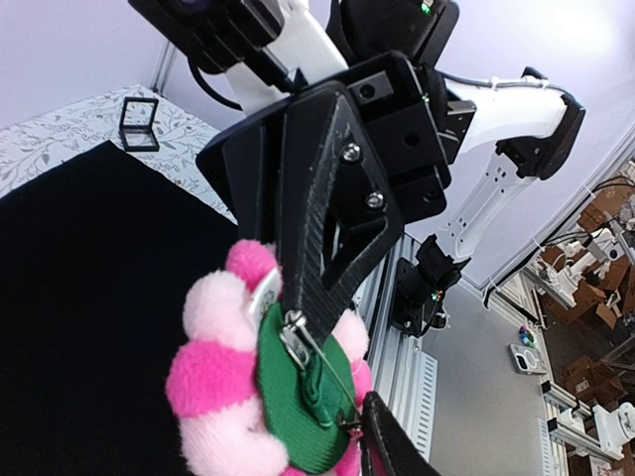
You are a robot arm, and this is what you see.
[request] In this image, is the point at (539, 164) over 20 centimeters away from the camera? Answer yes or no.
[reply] yes
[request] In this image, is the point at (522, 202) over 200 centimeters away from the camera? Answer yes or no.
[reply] no
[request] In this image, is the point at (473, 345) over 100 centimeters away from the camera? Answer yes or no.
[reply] no
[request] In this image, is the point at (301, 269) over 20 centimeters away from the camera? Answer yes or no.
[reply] no
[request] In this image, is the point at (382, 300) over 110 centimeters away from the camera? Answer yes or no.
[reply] no
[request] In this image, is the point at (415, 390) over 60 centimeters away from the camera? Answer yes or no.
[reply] no
